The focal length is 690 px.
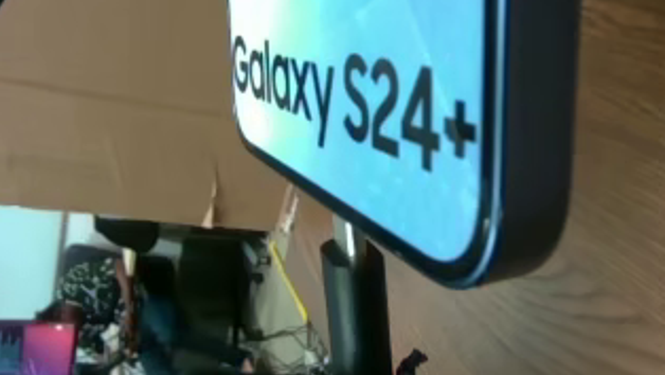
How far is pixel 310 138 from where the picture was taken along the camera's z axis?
0.268ft

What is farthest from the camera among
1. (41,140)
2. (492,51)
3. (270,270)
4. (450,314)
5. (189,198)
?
(270,270)

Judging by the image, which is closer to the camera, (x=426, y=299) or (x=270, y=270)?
(x=426, y=299)

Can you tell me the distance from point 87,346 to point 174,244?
2.631 ft

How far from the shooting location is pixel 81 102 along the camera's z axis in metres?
0.819

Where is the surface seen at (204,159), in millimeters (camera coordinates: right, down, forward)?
(-162, -36, 893)

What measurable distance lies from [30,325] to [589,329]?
2568 millimetres

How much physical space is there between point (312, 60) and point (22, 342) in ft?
9.150

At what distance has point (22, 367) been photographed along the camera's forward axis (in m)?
2.539

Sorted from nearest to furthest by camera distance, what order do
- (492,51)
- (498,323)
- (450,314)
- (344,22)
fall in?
(492,51), (344,22), (498,323), (450,314)

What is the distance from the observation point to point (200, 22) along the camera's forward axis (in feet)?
2.765

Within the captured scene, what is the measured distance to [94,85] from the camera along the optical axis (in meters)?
0.818

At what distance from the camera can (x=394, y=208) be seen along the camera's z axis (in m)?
0.063

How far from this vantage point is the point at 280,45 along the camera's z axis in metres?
0.089

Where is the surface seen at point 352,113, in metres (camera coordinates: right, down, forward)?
(0.002, -0.008, 0.069)

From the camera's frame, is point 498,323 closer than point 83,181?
Yes

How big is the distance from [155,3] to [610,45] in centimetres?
57.3

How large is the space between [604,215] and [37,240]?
394.0 cm

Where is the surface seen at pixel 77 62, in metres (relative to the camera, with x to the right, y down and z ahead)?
(-0.291, -0.144, 0.805)

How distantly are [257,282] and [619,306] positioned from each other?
11.155 ft

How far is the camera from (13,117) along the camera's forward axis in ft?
2.619

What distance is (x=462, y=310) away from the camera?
53.6 centimetres

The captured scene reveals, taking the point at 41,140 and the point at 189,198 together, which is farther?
the point at 189,198
